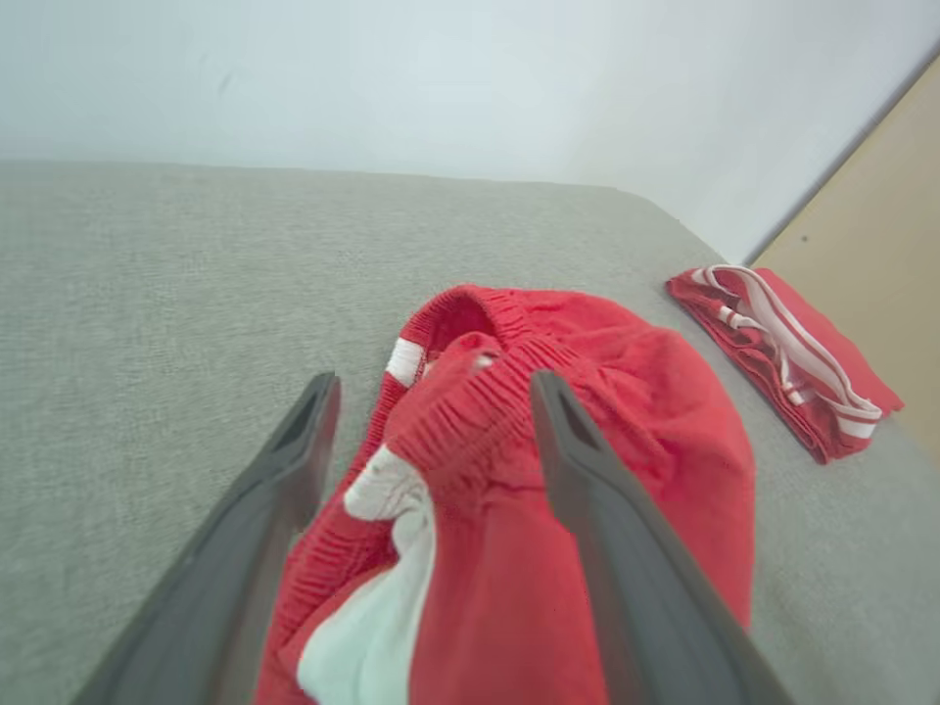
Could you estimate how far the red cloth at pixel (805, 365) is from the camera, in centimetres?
31.2 centimetres
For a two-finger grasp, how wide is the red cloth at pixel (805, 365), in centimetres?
6.3 centimetres
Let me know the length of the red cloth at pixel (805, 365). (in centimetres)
14.8 centimetres
